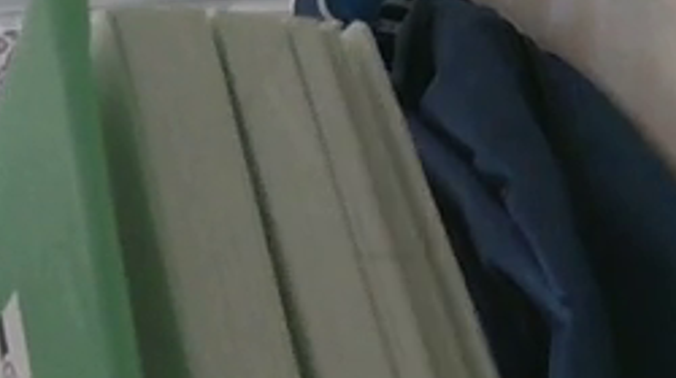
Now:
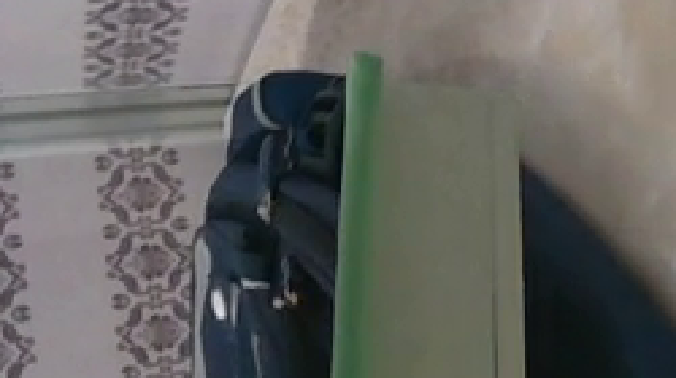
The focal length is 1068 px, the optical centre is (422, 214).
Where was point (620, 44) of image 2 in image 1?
out of view
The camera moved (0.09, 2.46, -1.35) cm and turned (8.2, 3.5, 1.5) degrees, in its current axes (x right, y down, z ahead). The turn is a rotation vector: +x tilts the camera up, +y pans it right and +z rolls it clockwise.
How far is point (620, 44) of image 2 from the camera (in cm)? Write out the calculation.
Match in image 1: out of view, so can't triangulate
Estimated depth ≈ 29.5 cm
